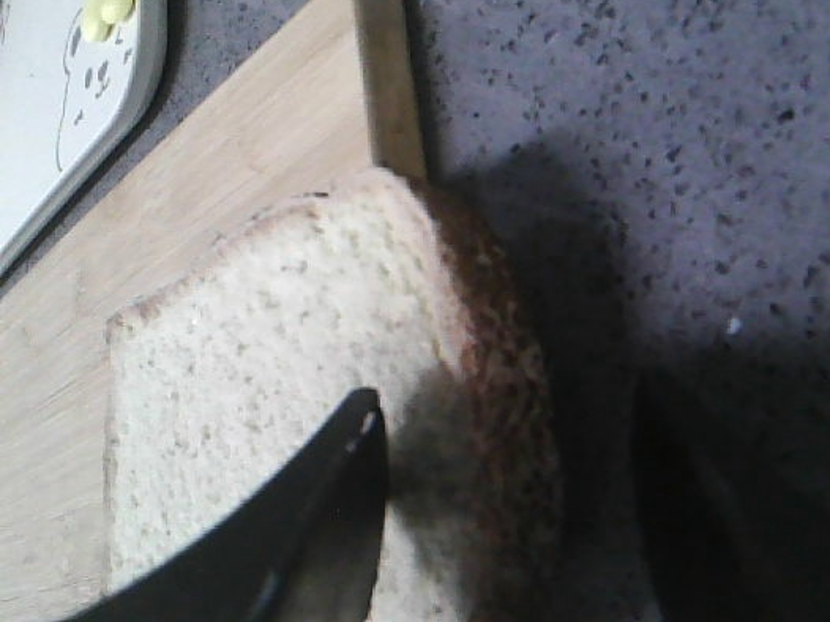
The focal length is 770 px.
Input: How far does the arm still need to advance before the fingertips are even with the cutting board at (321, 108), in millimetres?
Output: about 96 millimetres
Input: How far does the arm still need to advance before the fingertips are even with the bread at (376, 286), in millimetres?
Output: about 28 millimetres
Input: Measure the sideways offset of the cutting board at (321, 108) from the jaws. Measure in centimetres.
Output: left: 4.9 centimetres
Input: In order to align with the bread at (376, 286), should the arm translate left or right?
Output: left
